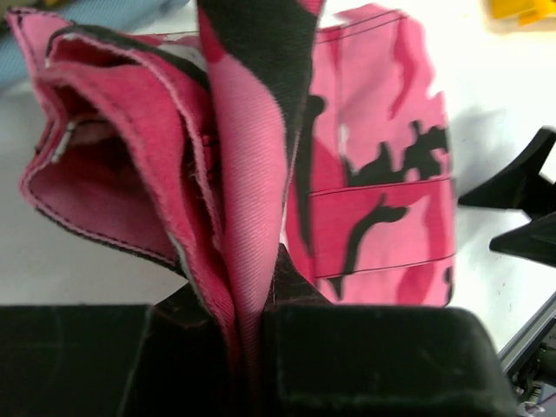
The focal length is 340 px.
What is the depth separation between the spot at (486, 100) and the spot at (527, 334), the farther of the two, in centimeters? Roughly is fine.

14cm

Depth estimate for the spot at (244, 141), please. Use centimeters. Roughly is fine.

7cm

Estimate the camera's range to the spot at (545, 228). Use centimeters. Roughly is fine.

32cm

From where this photo was taken, how far away is the spot at (453, 112), in centimeters? Roughly is fine.

39cm

What's the camera depth reading for the spot at (473, 130), in centimeters? Roughly is fine.

42cm

